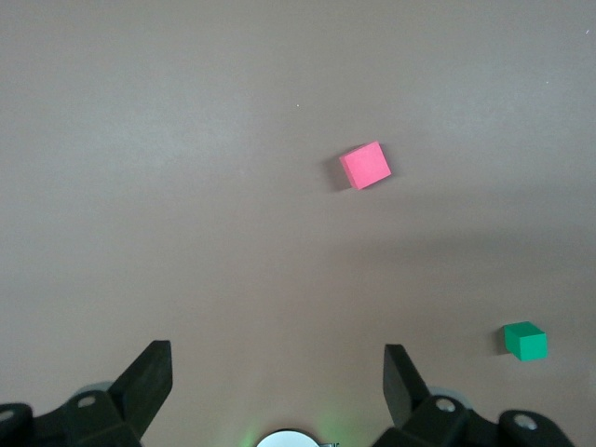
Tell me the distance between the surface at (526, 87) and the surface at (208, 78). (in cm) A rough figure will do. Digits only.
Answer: 55
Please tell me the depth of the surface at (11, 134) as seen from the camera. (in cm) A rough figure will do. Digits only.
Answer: 62
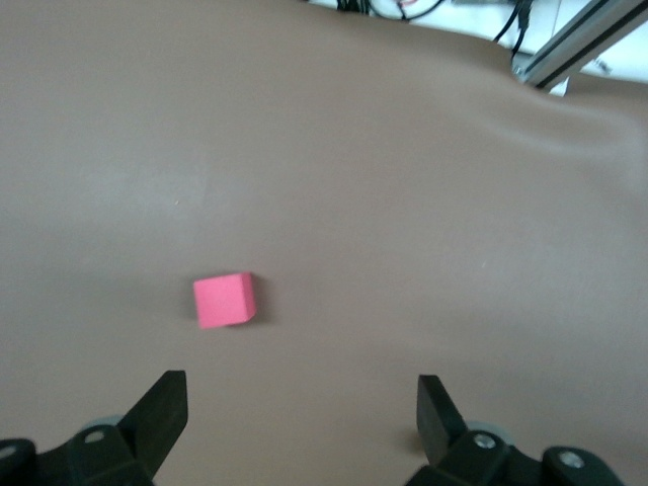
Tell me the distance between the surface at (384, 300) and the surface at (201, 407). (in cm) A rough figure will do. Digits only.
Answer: 29
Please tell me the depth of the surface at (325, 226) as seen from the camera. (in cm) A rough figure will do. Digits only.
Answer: 54
